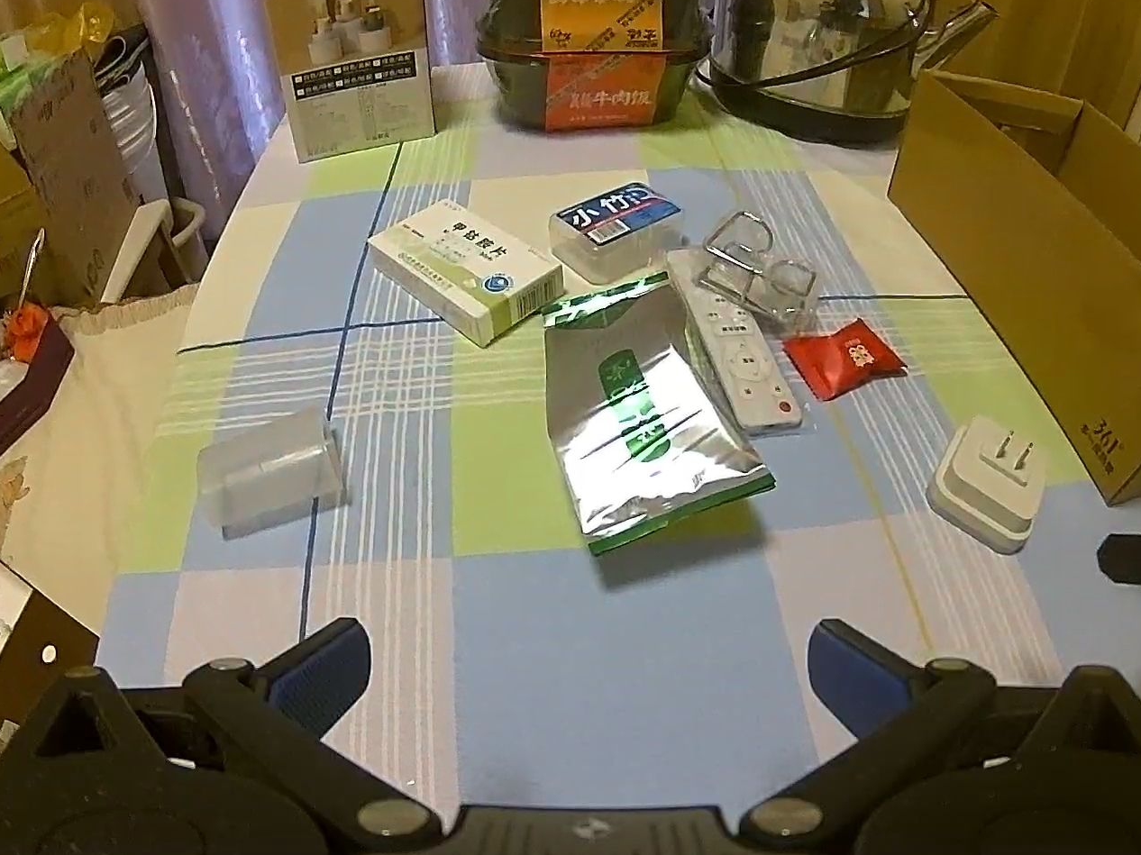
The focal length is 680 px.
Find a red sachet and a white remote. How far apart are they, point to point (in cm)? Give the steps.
Red sachet: pixel (843, 356), depth ≈ 37.7 cm
White remote: pixel (740, 346), depth ≈ 38.1 cm
Gap across the image ≈ 6.3 cm
Depth gap = 38.1 - 37.7 = 0.4 cm
Total distance = √(gap across the image² + depth gap²) = √(6.3² + 0.4²) = 6.3 cm
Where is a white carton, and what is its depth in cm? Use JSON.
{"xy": [352, 49], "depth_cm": 46.5}
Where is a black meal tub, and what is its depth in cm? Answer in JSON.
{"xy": [594, 39], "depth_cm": 47.4}
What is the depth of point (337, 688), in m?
0.118
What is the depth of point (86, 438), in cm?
68.6
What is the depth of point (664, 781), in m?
0.248
